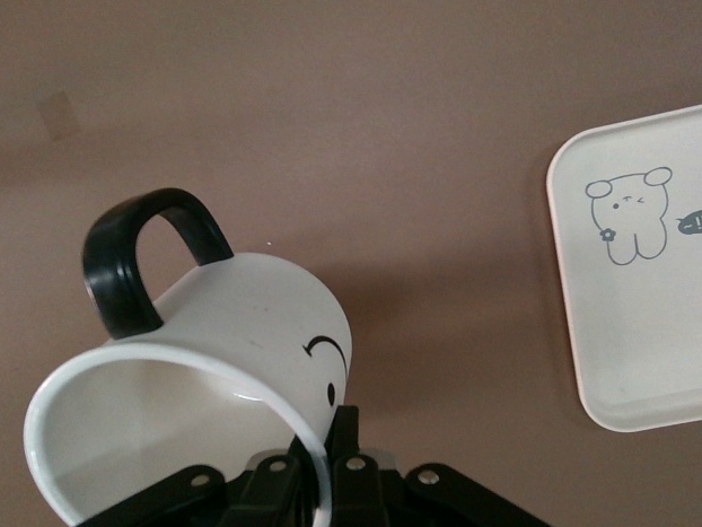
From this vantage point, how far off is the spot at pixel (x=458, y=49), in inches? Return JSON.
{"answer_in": 11.6}
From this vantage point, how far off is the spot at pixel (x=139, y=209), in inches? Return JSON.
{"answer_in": 5.1}
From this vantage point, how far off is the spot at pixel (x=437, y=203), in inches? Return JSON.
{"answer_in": 12.1}
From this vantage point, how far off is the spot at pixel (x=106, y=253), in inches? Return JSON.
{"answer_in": 4.6}
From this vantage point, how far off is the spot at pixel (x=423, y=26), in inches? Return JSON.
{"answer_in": 11.6}
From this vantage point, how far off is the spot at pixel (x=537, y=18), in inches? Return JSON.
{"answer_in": 11.4}
